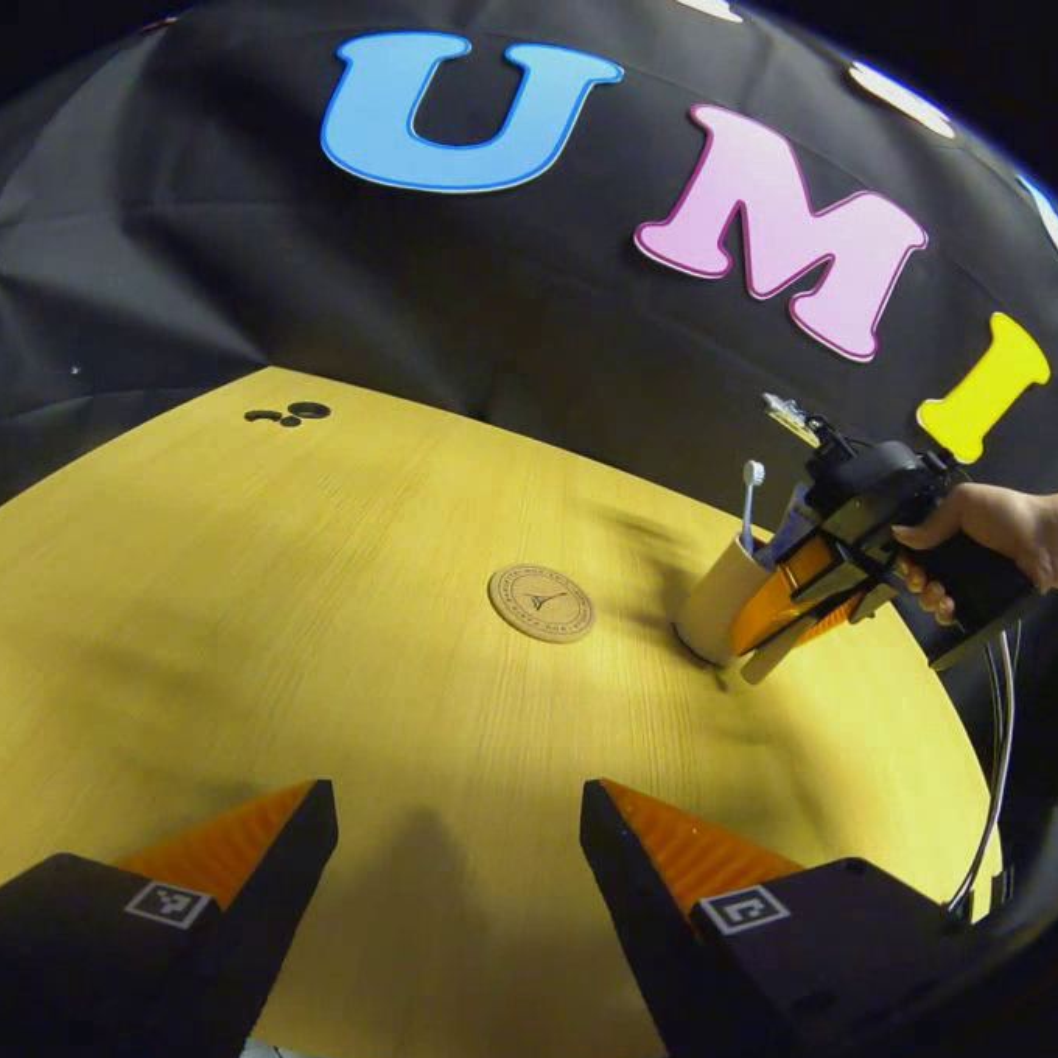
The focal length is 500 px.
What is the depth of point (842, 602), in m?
0.27
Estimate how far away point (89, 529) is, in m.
0.30
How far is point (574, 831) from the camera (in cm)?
23.4
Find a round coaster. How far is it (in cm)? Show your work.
Pixel: (539, 596)
Edges: (489, 585), (593, 620)
Size in the image = √((593 - 489)² + (620 - 585)²) = 110 px
Physical size ≈ 8.9 cm
Depth = focal length × physical size / size in the image = 500 × 8.9 / 110 = 40.5 cm
